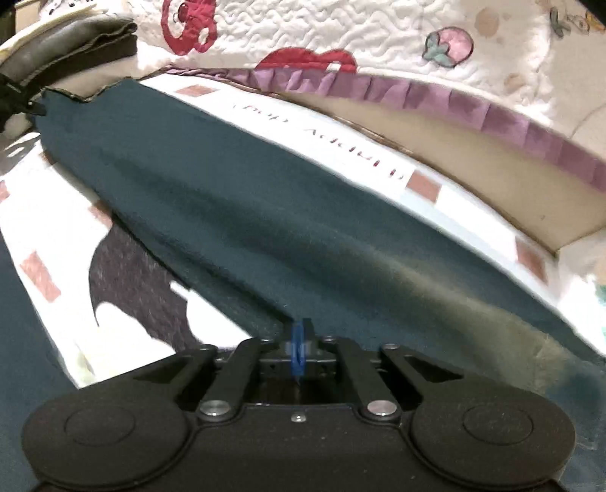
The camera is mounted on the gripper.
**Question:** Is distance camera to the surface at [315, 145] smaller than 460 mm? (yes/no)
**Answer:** Yes.

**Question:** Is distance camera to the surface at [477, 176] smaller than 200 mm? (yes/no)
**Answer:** No.

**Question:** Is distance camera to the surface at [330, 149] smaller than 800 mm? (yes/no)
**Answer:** Yes.

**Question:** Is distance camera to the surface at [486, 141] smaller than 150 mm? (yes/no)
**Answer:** No.

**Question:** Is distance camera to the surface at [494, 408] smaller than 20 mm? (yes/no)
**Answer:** No.

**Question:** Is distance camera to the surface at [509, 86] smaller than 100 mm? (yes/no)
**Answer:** No.

